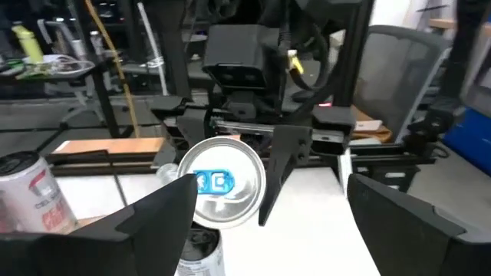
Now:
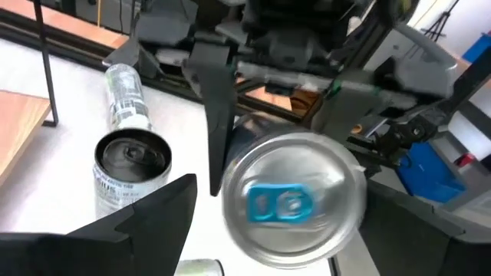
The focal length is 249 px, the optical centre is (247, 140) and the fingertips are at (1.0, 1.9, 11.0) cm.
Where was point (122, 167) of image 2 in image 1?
[190, 251]
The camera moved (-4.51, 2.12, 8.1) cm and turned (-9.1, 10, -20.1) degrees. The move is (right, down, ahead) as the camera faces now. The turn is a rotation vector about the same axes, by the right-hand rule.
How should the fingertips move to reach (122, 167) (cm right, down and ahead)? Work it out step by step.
Match in image 1: (190, 251)
Lens distortion: small
With the camera's turn undone = (190, 251) rotated by (9.1, -10, 20.1) degrees = (117, 179)
Disparity in y = 179 − 167 = 12 px
Pixels from centre = 179 − 140 = 39 px
Depth = (focal length × move down − pixels from centre × move ahead) / disparity = (249 × 2.12 − 39 × 8.1) / 12 = (527.88 − 315.9) / 12 = 211.98 / 12 = 17.7 cm
Right of the camera = (x − centre x) × depth / focal length = (122 − 247) × 17.7 / 249 = -8.9 cm
Down from the camera = (y − centre y) × depth / focal length = (167 − 140) × 17.7 / 249 = 1.9 cm
From the fingertips = (right, down, depth) − fingertips = (-8.9, 1.9, 17.7) − (1.0, 1.9, 11.0) = (-9.9, 0.0, 6.7) cm
If I closed now, would that point be between the fingertips? no
